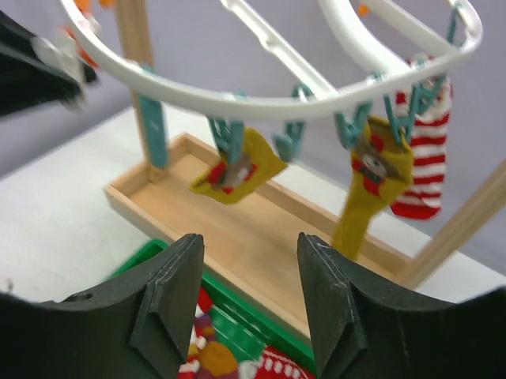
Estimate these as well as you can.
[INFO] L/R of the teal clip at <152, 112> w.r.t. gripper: left
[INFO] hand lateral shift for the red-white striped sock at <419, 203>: right by 0.198 m
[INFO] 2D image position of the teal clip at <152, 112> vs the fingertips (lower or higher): higher
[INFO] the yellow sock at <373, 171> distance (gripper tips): 0.233 m
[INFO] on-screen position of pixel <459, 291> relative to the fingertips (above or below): below
